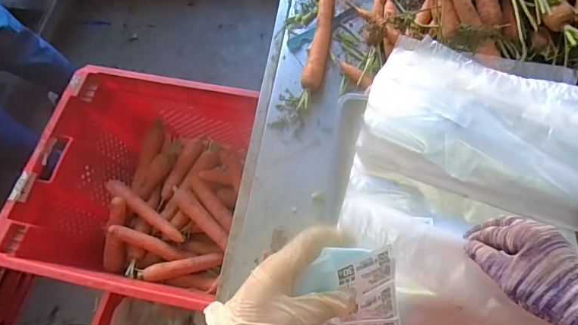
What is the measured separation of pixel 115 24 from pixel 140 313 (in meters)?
1.241

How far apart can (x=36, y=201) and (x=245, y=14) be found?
1163 millimetres

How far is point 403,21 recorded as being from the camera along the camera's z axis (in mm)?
631

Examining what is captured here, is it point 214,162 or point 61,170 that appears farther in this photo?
point 214,162

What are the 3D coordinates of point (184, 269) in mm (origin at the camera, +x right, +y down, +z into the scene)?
(-216, 227, 970)

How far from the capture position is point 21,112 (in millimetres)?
1536

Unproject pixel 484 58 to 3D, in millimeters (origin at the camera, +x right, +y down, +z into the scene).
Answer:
(282, -150, 575)

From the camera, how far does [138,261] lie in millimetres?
998

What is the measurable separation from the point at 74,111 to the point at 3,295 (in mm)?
754

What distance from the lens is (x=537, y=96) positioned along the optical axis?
1.628ft

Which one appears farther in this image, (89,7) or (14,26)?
(89,7)

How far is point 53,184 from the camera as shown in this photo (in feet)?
3.084

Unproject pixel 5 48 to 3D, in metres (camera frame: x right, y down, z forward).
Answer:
(-0.742, -0.309, 1.239)

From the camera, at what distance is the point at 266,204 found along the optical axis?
63.3cm

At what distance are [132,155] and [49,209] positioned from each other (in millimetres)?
263

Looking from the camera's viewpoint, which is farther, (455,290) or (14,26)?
(14,26)

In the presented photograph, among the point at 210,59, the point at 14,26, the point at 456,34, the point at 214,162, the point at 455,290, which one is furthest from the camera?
the point at 210,59

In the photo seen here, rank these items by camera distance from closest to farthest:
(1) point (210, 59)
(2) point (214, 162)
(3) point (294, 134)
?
(3) point (294, 134) → (2) point (214, 162) → (1) point (210, 59)

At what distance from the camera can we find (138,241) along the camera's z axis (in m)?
0.986

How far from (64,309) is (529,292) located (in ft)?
4.768

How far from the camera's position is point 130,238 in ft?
3.219

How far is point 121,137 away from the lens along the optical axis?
3.724ft

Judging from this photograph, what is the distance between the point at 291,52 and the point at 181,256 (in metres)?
0.530
